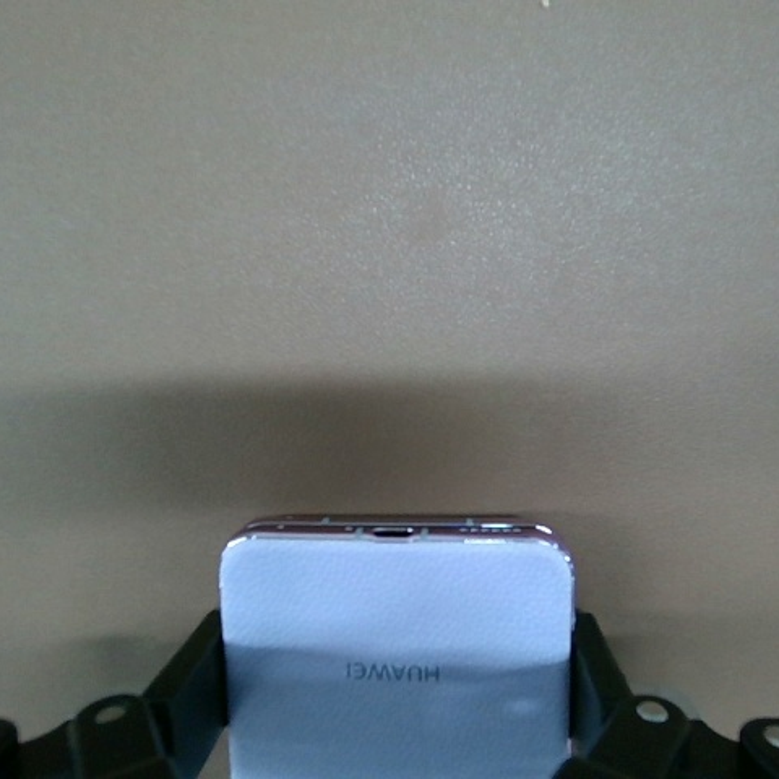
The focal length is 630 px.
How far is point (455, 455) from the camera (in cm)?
14.3
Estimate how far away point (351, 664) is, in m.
0.128
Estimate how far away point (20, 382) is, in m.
0.138
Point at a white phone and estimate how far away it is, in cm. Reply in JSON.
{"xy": [400, 645], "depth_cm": 12.7}
